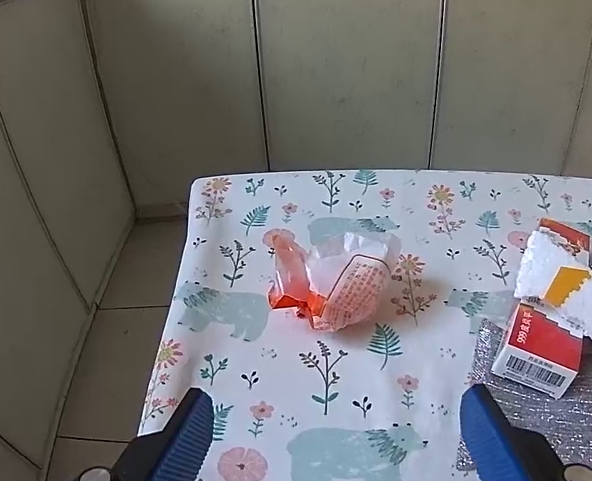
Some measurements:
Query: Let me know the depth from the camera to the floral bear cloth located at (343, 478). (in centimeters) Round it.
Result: Close to 17 cm.
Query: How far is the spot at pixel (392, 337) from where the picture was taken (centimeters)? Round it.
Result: Roughly 23 cm from the viewpoint.
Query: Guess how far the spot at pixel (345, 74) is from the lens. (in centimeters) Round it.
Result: Estimated at 88 cm.
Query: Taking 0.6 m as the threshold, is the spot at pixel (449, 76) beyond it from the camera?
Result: yes
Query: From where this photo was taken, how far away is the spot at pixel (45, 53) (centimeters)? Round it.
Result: Close to 65 cm.
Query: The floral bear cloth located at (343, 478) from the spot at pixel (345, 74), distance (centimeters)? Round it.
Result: Roughly 86 cm in a straight line.
